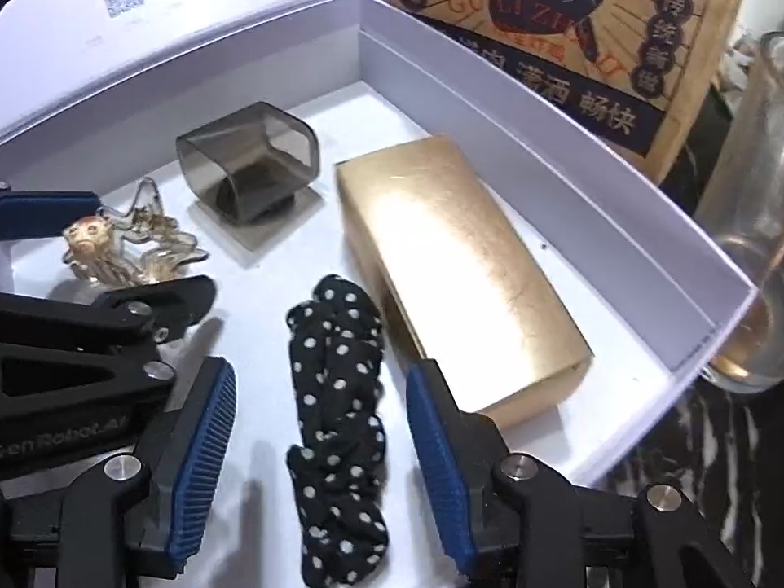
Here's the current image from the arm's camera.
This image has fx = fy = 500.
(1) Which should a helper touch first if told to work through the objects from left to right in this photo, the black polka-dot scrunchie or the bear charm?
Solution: The bear charm
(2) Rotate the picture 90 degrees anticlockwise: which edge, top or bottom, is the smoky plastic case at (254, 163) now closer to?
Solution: Bottom
